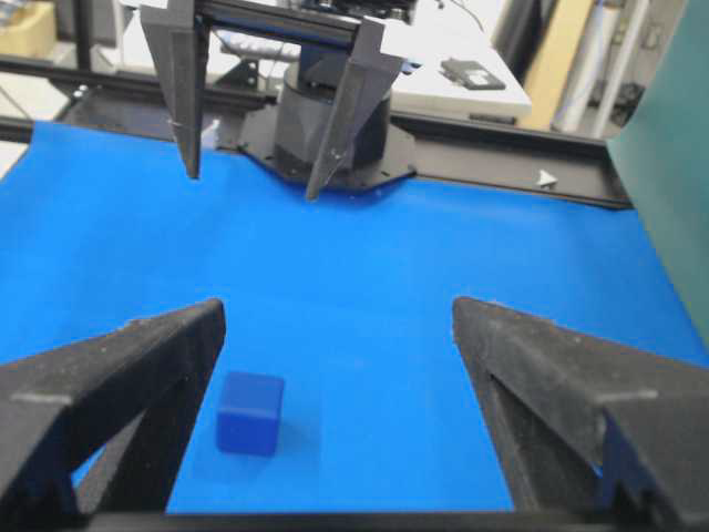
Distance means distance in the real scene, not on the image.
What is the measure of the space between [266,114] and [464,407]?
46.0 cm

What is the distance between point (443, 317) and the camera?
63.1 centimetres

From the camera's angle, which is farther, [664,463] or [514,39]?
[514,39]

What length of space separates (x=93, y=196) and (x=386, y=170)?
0.999ft

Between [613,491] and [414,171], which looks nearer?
[613,491]

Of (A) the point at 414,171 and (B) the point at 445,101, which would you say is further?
(B) the point at 445,101

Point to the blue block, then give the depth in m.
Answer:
(252, 411), 0.450 m

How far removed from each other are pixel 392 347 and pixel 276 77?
491 mm

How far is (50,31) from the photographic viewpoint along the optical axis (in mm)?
2904

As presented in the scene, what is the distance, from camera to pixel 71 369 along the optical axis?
3.97 inches

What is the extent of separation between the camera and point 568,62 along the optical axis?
90.20 inches

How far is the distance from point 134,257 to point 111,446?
522 mm

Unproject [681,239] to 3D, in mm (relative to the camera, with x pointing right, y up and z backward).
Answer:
(345, 37, -749)

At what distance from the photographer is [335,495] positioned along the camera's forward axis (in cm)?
46.4

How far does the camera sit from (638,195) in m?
0.86

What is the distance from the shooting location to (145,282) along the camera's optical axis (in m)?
0.60

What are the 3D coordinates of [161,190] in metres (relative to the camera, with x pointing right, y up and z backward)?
(-0.189, 0.085, -0.716)

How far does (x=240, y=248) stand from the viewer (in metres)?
0.66
